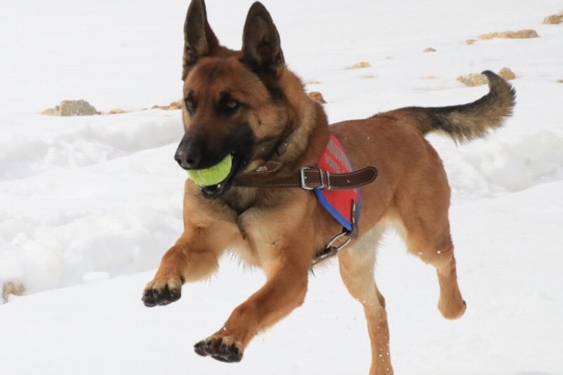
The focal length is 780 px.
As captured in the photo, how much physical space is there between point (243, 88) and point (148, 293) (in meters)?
1.13

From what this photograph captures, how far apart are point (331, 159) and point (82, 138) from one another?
9.45 metres

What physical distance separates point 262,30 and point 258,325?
4.91 feet

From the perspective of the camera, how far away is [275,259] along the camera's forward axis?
397 cm

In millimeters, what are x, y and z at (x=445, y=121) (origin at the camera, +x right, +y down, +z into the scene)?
(1255, -509, 5946)

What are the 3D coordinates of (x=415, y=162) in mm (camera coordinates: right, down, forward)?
(913, -171, 5282)

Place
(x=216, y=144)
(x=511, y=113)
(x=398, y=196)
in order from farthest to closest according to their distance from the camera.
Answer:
1. (x=511, y=113)
2. (x=398, y=196)
3. (x=216, y=144)

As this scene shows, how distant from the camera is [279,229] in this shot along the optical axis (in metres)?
4.03

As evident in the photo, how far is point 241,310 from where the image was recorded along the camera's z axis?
3.50 meters

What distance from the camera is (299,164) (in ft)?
14.0

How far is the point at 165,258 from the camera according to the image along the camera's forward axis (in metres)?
3.76

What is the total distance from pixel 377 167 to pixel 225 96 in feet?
4.76

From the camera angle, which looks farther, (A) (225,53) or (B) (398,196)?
(B) (398,196)

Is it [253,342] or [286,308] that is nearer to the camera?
[286,308]

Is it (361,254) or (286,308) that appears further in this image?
(361,254)

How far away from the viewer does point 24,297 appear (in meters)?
6.82

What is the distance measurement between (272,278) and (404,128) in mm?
2064

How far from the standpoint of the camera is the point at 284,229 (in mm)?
4030

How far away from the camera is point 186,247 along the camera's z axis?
3951mm

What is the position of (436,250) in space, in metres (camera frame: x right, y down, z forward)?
(1.08, 0.44, 5.44)

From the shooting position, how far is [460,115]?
5.97 metres

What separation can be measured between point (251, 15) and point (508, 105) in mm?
2972

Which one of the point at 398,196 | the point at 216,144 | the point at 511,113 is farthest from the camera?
the point at 511,113
